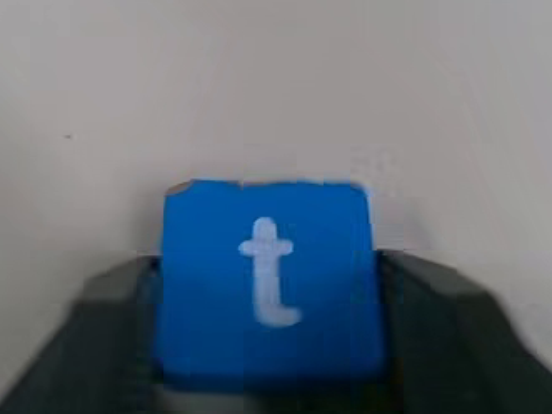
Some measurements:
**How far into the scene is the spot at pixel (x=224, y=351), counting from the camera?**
9.0 centimetres.

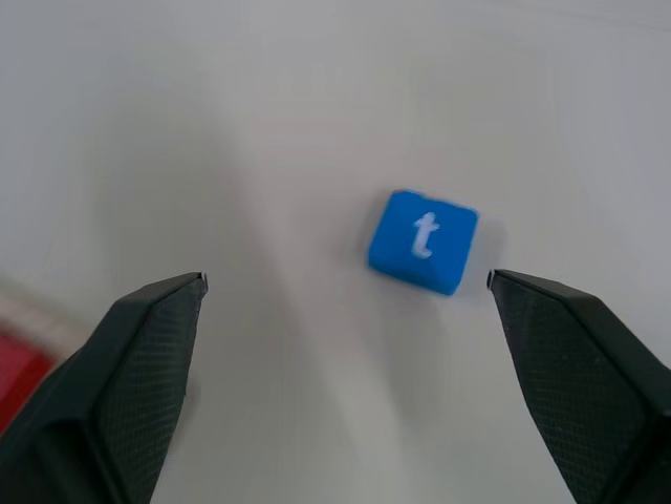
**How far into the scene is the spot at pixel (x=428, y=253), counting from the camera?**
13.8 centimetres.

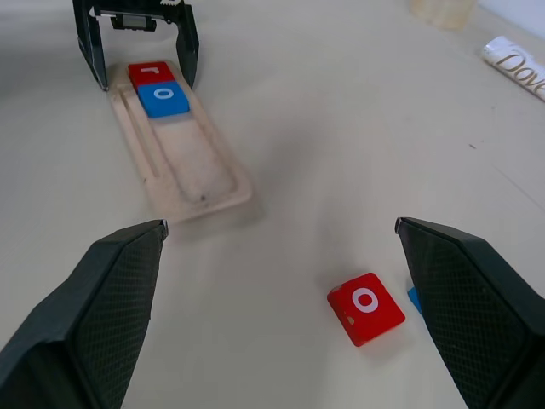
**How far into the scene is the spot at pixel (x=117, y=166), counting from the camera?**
21.6 centimetres.

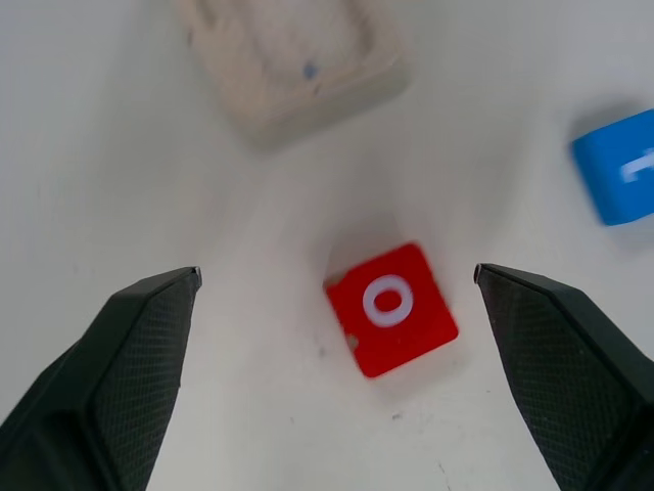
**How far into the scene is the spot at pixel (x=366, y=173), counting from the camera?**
13.7 centimetres.

